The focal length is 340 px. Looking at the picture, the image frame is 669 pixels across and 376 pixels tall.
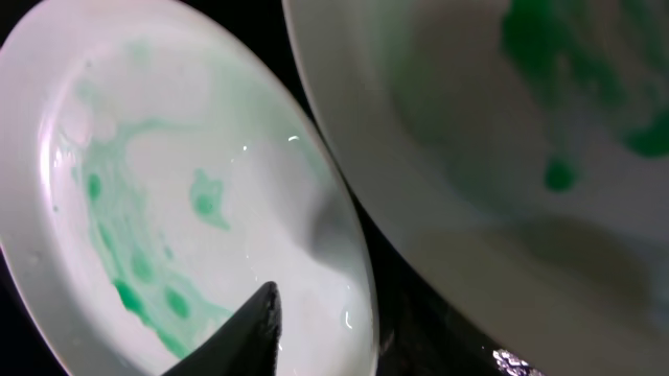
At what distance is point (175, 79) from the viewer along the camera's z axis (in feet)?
0.391

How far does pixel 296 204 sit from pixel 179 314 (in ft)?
0.281

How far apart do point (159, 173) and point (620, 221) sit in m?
0.146

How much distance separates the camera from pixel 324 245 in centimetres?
11.1

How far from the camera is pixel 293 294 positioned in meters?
0.121

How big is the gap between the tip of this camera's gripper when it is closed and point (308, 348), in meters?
0.038

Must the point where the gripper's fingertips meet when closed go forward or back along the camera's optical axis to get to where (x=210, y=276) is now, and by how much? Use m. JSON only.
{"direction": "forward", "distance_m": 0.040}

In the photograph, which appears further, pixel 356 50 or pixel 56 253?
pixel 56 253

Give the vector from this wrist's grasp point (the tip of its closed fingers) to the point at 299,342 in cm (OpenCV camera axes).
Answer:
(-1.2, 2.2, 2.9)

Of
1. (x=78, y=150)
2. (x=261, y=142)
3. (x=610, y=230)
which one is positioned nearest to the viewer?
(x=610, y=230)

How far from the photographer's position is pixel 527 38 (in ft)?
0.238

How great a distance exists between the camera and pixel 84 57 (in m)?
0.134

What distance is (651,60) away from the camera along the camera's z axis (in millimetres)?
65

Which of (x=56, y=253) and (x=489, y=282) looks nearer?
(x=489, y=282)

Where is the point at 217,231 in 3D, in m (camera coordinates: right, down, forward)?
(-0.043, 0.017, 0.129)

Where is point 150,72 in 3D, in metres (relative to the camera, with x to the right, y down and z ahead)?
(-0.066, -0.042, 0.123)

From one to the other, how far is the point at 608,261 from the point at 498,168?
0.031 meters

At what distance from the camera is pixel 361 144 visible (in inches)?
3.59

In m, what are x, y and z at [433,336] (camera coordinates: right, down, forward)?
(0.020, 0.030, 0.067)

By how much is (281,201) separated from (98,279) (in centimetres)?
12.5

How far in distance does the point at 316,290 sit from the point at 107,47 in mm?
120

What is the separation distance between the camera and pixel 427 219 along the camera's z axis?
88mm

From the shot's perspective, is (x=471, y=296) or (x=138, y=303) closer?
(x=471, y=296)

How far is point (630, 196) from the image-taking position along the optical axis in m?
0.072

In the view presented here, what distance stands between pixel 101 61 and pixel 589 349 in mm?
179

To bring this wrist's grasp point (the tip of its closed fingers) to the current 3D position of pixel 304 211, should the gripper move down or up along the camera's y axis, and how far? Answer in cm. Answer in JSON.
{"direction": "up", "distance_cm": 2.7}

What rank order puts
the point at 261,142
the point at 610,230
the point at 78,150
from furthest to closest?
1. the point at 78,150
2. the point at 261,142
3. the point at 610,230
